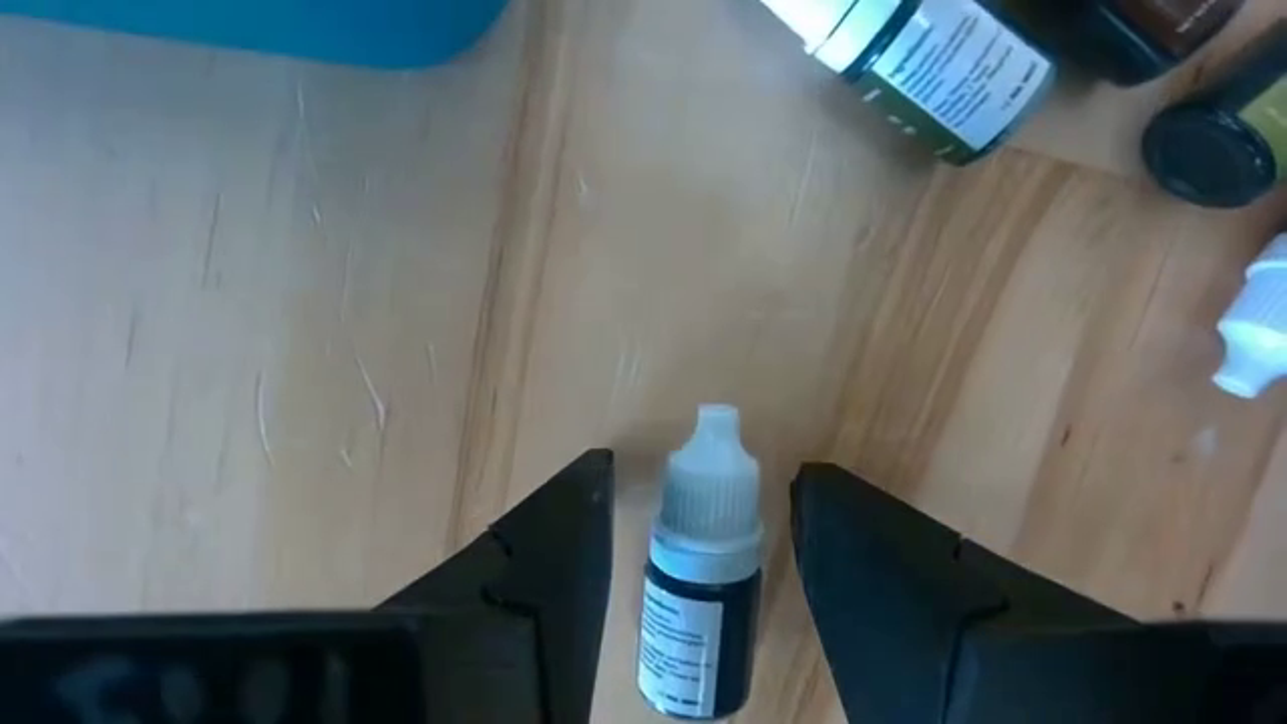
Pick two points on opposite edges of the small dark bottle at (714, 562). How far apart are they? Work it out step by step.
True size ≈ 1.7 cm
Endpoints: (651, 556), (759, 567)
Size in the image = √((759 − 651)² + (567 − 556)²) = 109 px
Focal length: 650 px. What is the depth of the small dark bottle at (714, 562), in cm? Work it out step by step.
Depth = focal length × true size ÷ size in the image = 650 × 1.7 ÷ 109 = 10.1 cm
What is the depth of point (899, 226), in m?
0.11
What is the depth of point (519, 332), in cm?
10.8
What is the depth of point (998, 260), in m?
0.11
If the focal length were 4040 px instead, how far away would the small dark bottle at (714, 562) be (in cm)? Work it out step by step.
Depth = focal length × true size ÷ size in the image = 4040 × 1.7 ÷ 109 = 63.0 cm
